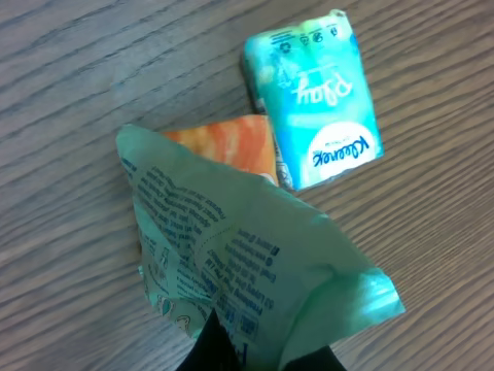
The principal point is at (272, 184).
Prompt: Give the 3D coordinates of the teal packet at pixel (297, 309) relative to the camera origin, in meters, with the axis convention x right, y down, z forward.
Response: (0.005, 0.024, 0.065)

